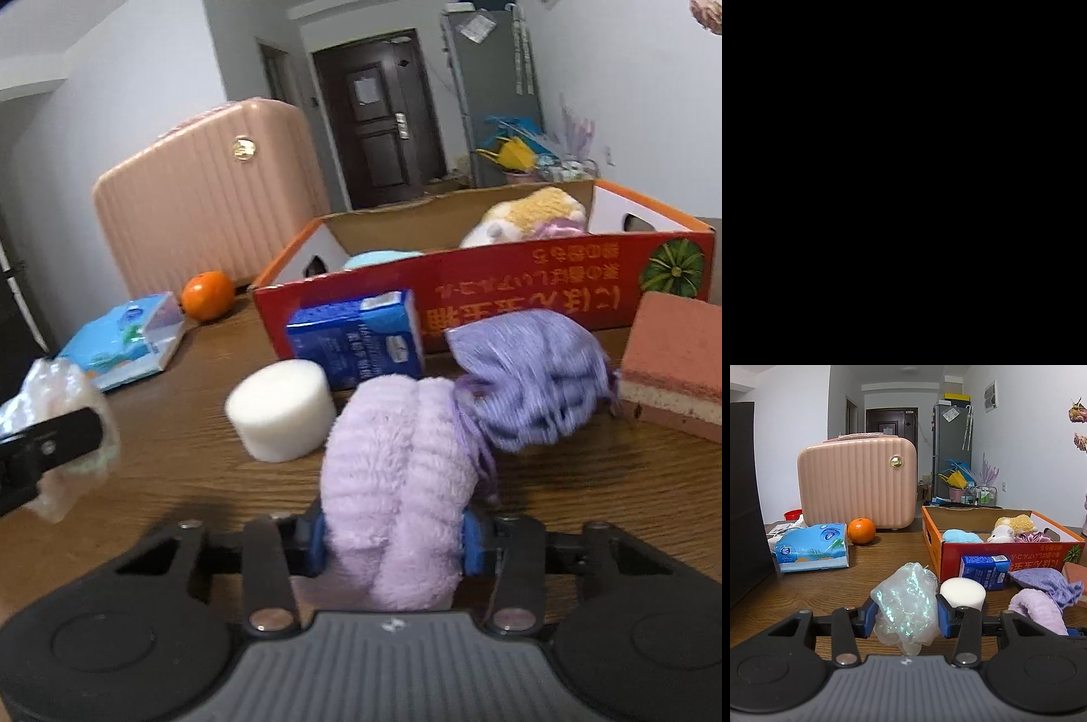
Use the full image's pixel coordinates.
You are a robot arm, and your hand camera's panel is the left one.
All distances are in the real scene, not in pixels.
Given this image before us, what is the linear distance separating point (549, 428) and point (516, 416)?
0.01 m

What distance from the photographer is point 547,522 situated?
0.480 feet

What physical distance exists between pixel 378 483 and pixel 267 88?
3616 millimetres

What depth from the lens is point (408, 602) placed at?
9.7 cm

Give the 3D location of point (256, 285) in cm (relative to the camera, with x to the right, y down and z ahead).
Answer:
(-7.0, -5.1, 26.8)

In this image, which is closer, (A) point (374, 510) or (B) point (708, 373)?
(A) point (374, 510)

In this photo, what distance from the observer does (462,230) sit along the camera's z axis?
1.452 ft

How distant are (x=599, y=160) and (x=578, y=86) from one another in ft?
1.42

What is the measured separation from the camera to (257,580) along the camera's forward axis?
2.61 inches

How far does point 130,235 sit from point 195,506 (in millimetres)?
441

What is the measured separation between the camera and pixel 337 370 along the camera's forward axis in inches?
10.10

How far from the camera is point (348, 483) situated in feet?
0.36

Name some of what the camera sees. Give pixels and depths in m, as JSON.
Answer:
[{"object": "red cardboard box", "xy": [533, 283], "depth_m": 0.241}]

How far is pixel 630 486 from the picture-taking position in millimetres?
146

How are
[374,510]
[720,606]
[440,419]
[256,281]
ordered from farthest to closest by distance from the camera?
1. [256,281]
2. [440,419]
3. [374,510]
4. [720,606]

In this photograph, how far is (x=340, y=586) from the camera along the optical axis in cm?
10.0

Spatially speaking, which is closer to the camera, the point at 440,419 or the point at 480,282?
the point at 440,419

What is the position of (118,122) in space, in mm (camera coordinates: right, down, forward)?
(-1833, -1814, 2309)
